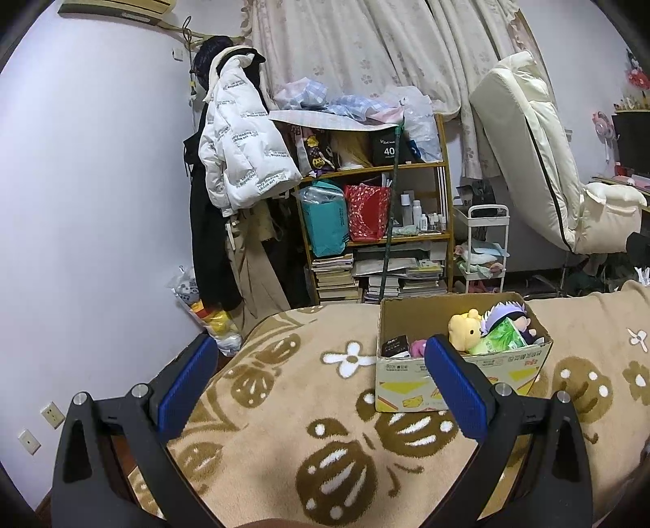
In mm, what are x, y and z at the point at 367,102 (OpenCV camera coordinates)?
(199, -713, 920)

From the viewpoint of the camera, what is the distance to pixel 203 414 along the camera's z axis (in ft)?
1.106

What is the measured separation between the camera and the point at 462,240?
1.064 meters

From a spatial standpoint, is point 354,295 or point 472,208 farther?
point 354,295

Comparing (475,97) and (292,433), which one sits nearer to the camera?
(292,433)

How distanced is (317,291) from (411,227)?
547 millimetres

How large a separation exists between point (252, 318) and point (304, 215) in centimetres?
55.9

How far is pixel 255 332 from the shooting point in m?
0.596

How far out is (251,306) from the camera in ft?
3.883

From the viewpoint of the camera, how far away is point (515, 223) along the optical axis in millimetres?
1115

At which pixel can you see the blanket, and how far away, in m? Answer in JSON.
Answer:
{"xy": [284, 410], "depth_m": 0.332}

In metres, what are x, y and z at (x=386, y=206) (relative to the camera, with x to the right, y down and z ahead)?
(0.278, -0.252, 1.032)

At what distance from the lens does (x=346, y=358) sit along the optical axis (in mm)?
422

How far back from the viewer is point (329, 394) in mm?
347

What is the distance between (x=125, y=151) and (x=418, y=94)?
54.67 inches

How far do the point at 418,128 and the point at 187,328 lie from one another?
1441 mm

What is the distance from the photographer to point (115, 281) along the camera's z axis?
772mm

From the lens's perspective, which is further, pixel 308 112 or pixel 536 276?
pixel 536 276
